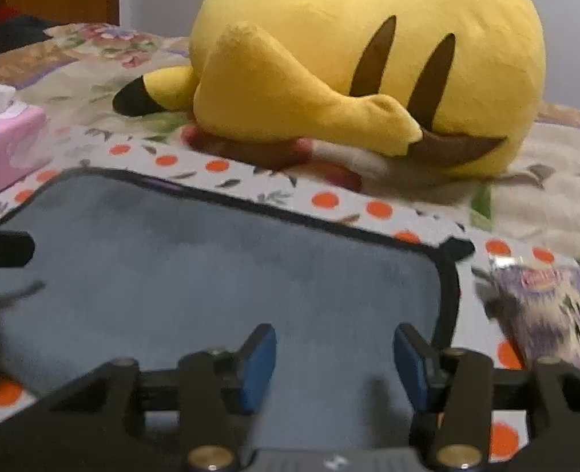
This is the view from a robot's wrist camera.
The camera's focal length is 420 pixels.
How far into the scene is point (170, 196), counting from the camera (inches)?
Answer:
~12.0 in.
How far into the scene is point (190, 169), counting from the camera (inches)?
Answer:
~14.1 in.
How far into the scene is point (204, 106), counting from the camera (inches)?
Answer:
~15.3 in.
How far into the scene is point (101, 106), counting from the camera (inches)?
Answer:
~20.9 in.
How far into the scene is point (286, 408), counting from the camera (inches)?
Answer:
~6.4 in.
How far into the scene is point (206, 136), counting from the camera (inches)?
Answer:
~17.5 in.
